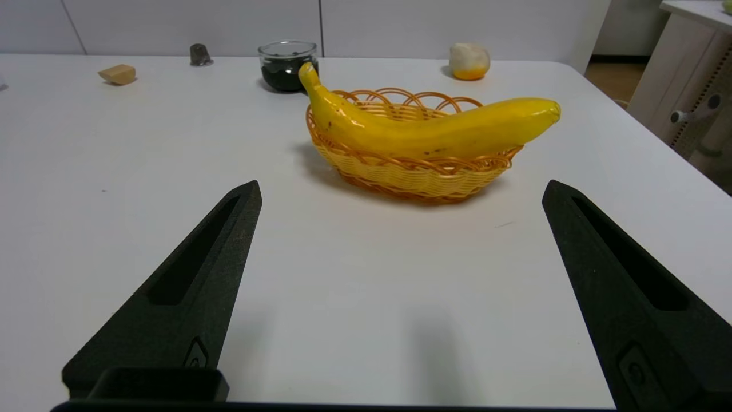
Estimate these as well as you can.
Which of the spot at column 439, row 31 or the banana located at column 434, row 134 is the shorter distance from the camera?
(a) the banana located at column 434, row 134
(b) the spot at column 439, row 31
(a) the banana located at column 434, row 134

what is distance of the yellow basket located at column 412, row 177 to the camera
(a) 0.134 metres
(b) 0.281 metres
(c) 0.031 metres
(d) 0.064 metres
(b) 0.281 metres

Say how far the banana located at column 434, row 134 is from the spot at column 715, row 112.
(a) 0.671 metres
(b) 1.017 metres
(b) 1.017 metres

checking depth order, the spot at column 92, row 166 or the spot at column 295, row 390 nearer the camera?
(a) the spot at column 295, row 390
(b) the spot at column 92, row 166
(a) the spot at column 295, row 390

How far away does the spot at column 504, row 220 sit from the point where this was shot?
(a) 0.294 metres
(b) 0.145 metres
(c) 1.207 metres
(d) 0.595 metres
(a) 0.294 metres

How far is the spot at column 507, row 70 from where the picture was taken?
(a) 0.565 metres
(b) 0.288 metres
(a) 0.565 metres

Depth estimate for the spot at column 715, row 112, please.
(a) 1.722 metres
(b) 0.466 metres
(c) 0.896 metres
(c) 0.896 metres

